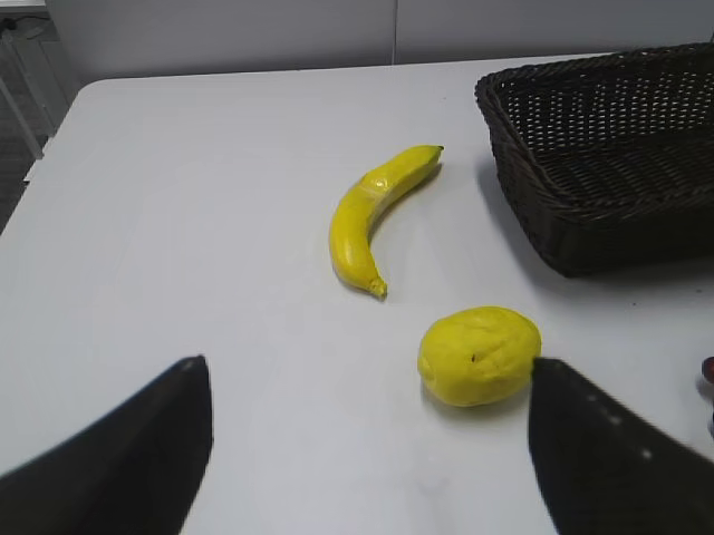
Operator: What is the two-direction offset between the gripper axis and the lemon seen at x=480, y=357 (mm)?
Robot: 74 mm to the right; 116 mm down
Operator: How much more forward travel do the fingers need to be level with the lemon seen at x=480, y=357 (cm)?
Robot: 20.8 cm
